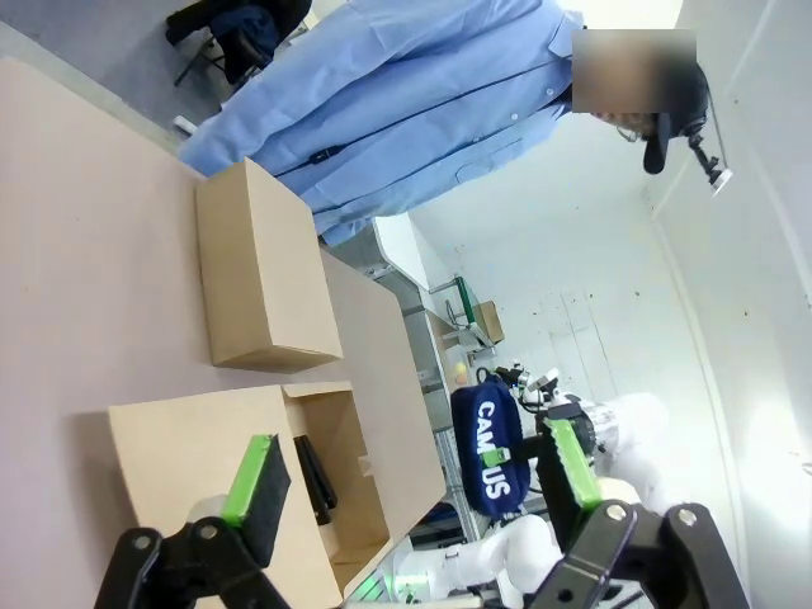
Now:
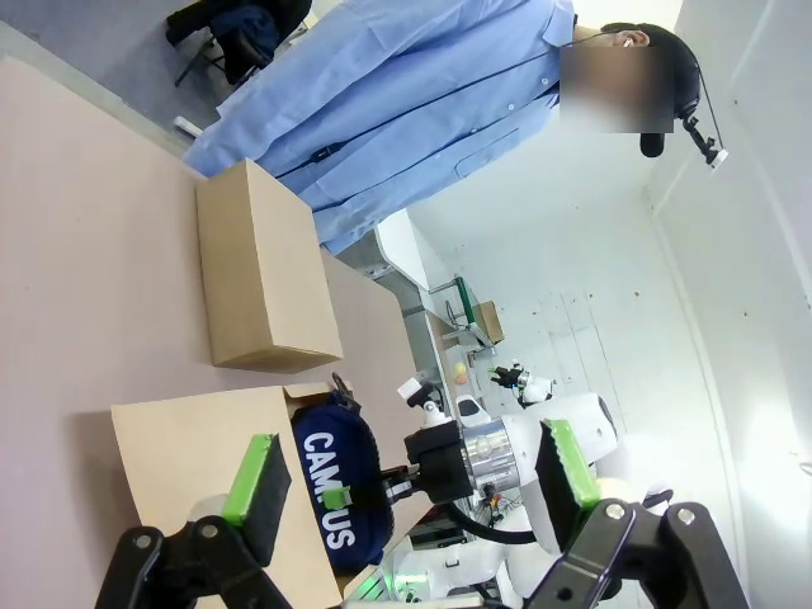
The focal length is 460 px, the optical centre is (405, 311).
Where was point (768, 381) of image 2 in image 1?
[768, 380]
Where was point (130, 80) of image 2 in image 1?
[129, 80]
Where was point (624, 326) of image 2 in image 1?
[625, 326]
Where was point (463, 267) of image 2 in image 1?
[463, 266]
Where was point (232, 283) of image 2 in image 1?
[231, 283]
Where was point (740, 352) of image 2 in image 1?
[740, 351]
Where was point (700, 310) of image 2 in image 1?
[701, 309]
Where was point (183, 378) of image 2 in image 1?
[182, 379]
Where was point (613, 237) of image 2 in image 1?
[613, 237]
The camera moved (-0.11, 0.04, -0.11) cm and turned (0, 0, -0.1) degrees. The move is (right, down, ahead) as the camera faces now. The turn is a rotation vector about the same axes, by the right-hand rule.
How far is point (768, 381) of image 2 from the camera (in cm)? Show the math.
Match in image 1: (768, 380)
Lens distortion: too large to triangulate
Depth: about 231.0 cm
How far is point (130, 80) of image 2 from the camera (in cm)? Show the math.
Match in image 1: (129, 80)
Lens distortion: too large to triangulate
Depth: about 147.4 cm
